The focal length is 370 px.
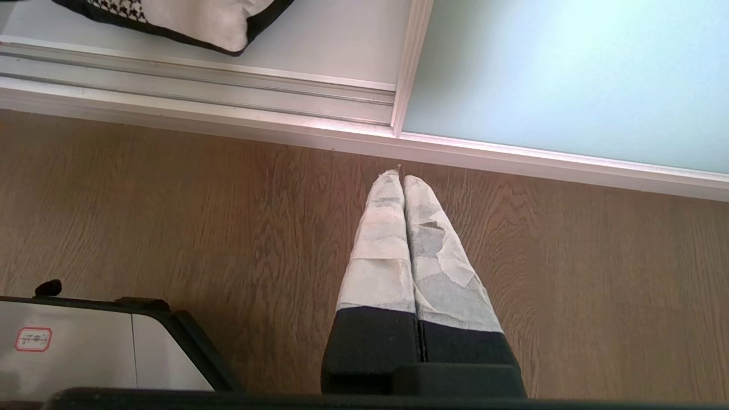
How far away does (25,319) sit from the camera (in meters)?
0.384

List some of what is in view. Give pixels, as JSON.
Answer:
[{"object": "floor", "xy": [171, 228]}]

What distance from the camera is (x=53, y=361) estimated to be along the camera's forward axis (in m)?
0.378
